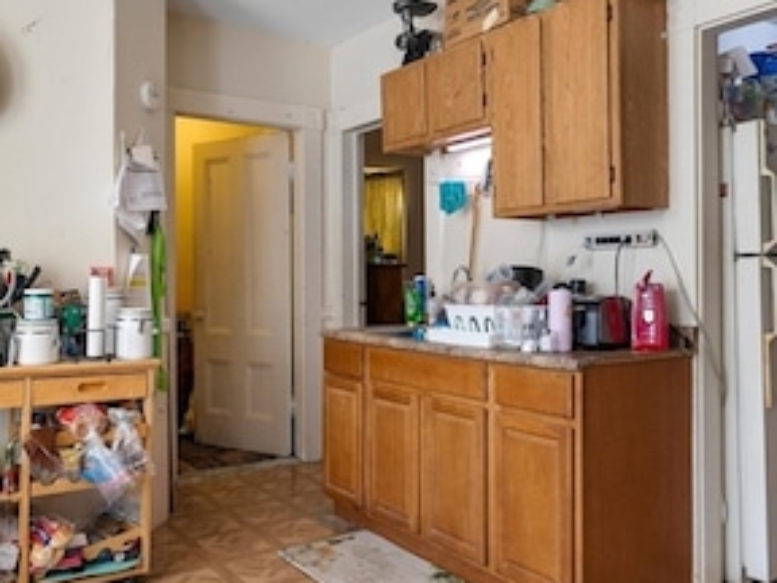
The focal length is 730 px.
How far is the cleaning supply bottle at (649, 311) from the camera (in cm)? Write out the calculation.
Edges: (650, 271), (649, 352)
Real span ≈ 29.4 cm
Apparent span = √((650 − 649)² + (352 − 271)²) = 81 px
Depth = focal length × real span ÷ apparent span = 730 × 29.4 ÷ 81 = 265.0 cm
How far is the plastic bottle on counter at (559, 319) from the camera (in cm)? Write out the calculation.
Edges: (559, 286), (559, 353)
Real span ≈ 24.1 cm
Apparent span = 353 − 286 = 67 px
Depth = focal length × real span ÷ apparent span = 730 × 24.1 ÷ 67 = 262.6 cm
